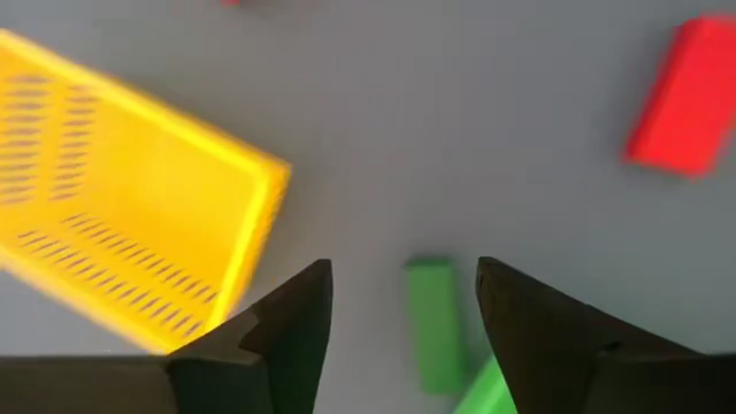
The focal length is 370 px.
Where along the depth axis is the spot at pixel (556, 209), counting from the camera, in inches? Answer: About 7.5 inches from the camera.
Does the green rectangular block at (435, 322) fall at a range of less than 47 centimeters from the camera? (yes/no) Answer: Yes
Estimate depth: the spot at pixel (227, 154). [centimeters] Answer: The depth is 15.8 centimeters.
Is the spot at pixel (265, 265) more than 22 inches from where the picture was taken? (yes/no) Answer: No
